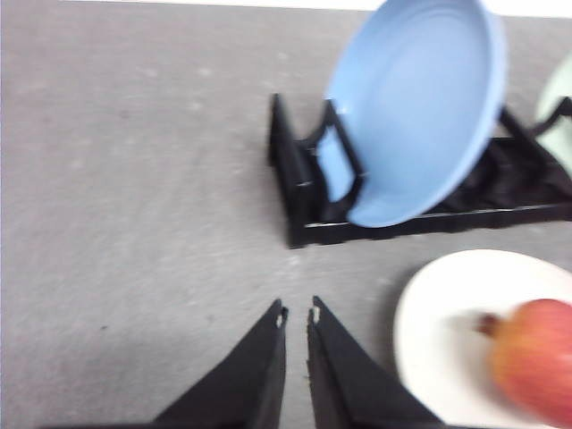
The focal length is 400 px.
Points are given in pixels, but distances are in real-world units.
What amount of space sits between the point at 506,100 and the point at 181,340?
1.736ft

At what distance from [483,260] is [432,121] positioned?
126 millimetres

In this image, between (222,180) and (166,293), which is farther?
(222,180)

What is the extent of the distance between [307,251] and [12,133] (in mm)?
316

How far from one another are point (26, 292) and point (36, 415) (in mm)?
92

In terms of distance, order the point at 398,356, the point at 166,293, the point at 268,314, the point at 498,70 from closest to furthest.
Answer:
the point at 268,314, the point at 498,70, the point at 398,356, the point at 166,293

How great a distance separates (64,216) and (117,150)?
0.299 ft

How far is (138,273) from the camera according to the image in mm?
321

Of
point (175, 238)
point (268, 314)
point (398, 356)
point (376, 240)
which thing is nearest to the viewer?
point (268, 314)

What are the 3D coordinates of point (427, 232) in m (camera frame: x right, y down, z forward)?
(0.124, 0.018, 0.387)

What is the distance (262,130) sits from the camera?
1.512ft

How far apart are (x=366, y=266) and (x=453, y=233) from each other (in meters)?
0.102

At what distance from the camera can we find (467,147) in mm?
272

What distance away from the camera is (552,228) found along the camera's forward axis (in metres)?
0.414

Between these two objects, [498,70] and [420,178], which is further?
[420,178]

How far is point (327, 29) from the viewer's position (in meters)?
0.648

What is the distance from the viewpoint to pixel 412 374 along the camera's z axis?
0.283 metres

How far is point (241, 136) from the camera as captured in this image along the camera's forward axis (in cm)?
44.9

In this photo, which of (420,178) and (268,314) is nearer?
(268,314)

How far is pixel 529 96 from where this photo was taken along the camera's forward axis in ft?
1.921

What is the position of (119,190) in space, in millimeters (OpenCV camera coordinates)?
(-163, -21, 373)

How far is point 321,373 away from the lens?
93 mm

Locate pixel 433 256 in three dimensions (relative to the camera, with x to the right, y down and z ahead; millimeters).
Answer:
(125, 39, 372)
